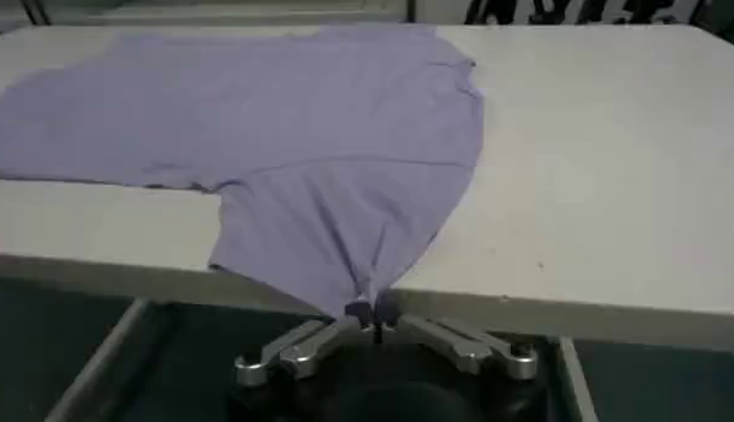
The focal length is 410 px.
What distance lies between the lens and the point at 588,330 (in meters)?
0.233

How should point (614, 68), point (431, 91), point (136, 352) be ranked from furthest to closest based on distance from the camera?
point (136, 352), point (614, 68), point (431, 91)

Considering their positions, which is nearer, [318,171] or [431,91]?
[318,171]

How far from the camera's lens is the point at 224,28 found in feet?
2.457

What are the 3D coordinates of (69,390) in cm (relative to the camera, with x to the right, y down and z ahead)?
(-68.6, 41.3, 90.7)

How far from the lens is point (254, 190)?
0.311 meters

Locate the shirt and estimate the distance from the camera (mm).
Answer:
[298, 125], 406 mm

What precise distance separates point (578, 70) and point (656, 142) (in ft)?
0.614

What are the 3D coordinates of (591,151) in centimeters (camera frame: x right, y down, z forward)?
(19.3, -5.1, 35.1)

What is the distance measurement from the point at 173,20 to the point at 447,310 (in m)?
1.204

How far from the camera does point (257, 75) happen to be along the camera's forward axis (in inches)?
20.27

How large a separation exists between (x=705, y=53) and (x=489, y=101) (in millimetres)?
345

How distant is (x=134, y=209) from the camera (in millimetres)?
306

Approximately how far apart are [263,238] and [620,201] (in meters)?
0.255

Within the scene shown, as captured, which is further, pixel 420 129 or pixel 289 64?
pixel 289 64

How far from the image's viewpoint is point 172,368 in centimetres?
100.5

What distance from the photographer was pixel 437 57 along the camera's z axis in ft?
1.765

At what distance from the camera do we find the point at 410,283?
0.782ft
